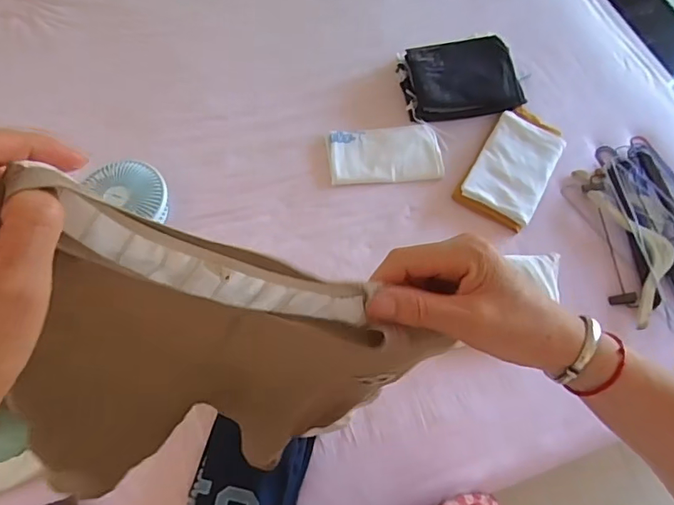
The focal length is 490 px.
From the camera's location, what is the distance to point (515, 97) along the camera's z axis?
1.105 metres

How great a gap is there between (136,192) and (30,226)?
0.847 metres

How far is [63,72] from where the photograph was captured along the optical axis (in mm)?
1183

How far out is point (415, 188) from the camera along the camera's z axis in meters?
1.072

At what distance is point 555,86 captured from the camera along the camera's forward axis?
49.13 inches

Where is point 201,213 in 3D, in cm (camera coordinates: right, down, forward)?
(-28.9, -8.3, 104.0)

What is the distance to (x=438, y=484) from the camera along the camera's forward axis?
0.846 m

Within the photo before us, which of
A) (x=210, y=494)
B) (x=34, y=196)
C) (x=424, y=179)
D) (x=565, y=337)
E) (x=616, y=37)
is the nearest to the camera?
(x=34, y=196)

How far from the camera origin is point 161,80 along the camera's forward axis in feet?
4.005

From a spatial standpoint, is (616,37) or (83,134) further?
(616,37)

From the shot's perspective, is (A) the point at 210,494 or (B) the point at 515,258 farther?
(B) the point at 515,258

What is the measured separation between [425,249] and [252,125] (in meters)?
0.952

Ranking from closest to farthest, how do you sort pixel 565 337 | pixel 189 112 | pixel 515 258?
pixel 565 337
pixel 515 258
pixel 189 112

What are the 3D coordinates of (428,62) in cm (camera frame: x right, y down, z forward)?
(21.1, -44.0, 112.7)

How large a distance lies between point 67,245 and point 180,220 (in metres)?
0.843

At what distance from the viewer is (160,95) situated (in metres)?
1.200

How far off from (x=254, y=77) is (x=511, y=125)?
0.628 metres

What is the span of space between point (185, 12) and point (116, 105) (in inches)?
13.57

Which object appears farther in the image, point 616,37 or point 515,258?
point 616,37

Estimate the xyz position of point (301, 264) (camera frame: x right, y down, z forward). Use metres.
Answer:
(-0.072, 0.024, 0.981)

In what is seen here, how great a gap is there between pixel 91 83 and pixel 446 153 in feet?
2.852

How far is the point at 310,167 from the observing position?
3.566 ft

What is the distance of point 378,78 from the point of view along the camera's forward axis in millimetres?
1184
